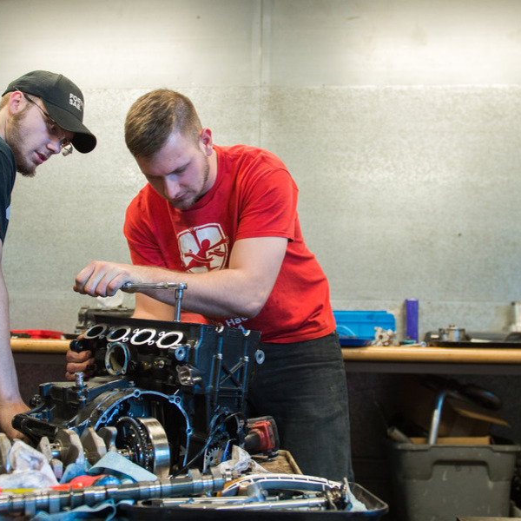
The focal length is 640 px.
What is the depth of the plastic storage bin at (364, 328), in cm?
312.7
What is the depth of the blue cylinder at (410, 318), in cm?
335.4
